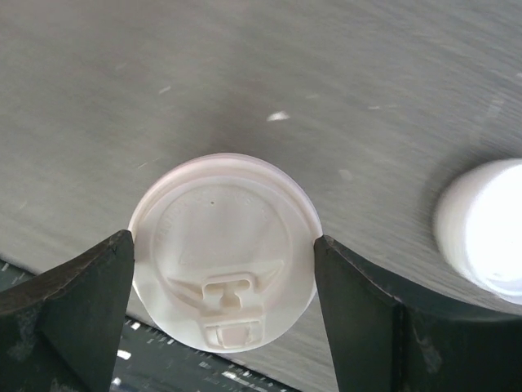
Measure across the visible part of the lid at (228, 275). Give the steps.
True span ~ 8.7 cm
Edge pixels: (221, 153), (233, 351)
Span in the image = sqrt((233 - 221)**2 + (351 - 153)**2) = 198 px
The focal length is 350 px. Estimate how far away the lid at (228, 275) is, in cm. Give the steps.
Distance = focal length * true span / span in the image = 350 * 8.7 / 198 = 15.4 cm
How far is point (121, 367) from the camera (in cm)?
29.5
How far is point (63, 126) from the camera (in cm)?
25.7
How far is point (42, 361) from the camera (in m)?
0.075
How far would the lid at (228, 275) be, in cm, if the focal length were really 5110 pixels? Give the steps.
Distance = focal length * true span / span in the image = 5110 * 8.7 / 198 = 224.5 cm
